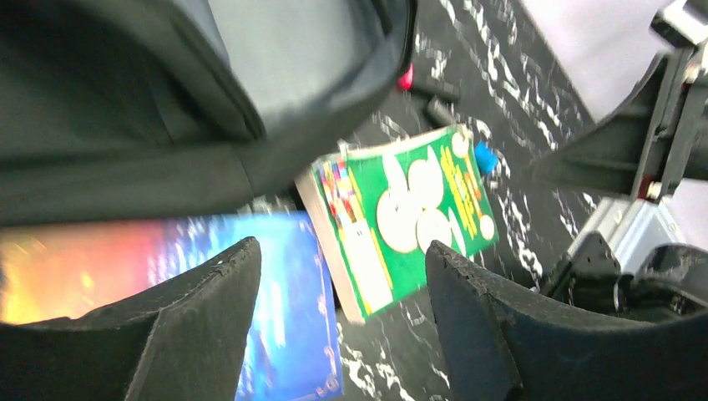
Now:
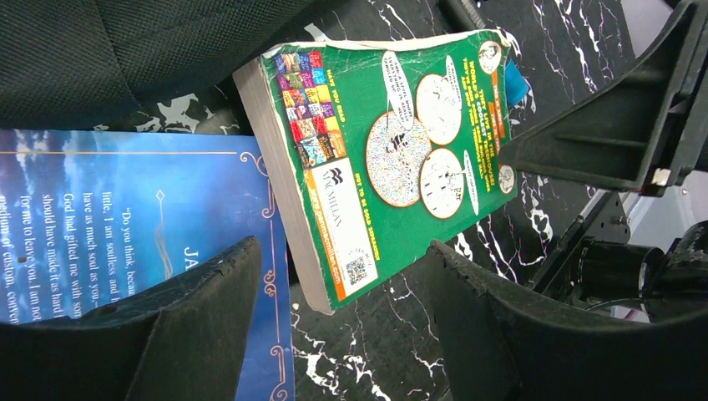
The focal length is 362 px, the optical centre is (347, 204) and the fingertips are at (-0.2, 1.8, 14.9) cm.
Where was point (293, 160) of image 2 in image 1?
[332, 224]
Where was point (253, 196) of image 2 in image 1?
[308, 249]
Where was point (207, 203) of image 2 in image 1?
[281, 255]
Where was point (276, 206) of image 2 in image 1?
[323, 256]
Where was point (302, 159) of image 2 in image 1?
[337, 223]
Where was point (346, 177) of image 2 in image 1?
[365, 232]
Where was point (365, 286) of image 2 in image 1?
[385, 305]
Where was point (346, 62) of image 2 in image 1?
[359, 161]
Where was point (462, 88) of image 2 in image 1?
[442, 166]
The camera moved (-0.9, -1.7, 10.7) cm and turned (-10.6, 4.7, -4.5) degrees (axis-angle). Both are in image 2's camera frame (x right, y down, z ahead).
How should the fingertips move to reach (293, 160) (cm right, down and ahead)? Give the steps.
In image 1: (332, 224)
Lens distortion: small, but the shift is too small to rely on once the turn is undone
Estimated depth ≈ 16.4 cm
Right of the camera = (x - centre x) × depth / focal length = (293 - 347) × 16.4 / 362 = -2.4 cm
Down from the camera = (y - centre y) × depth / focal length = (160 - 204) × 16.4 / 362 = -2.0 cm
Offset = (right, down, depth) - fingertips = (-2.4, -2.0, 16.4) - (-0.2, 1.8, 14.9) = (-2.2, -3.8, 1.5) cm
Would closing now pinch that exact spot? no
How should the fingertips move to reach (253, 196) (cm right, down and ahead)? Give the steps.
In image 1: (308, 249)
Lens distortion: small
With the camera's turn undone = (308, 249) rotated by (10.6, -4.7, 4.5) degrees = (277, 178)
Shift in x = 277 - 253 = 24 px
Pixels from centre = 277 - 347 = -70 px
Depth = (focal length × move right - pixels from centre × move ahead) / shift = (362 × (-0.9) - (-70) × 10.7) / 24 = (-325.8 - (-749)) / 24 = 423.2 / 24 = 17.6 cm
Right of the camera = (x - centre x) × depth / focal length = (253 - 347) × 17.6 / 362 = -4.6 cm
Down from the camera = (y - centre y) × depth / focal length = (196 - 204) × 17.6 / 362 = -0.4 cm
Offset = (right, down, depth) - fingertips = (-4.6, -0.4, 17.6) - (-0.2, 1.8, 14.9) = (-4.4, -2.2, 2.7) cm
Would closing now pinch that exact spot? no
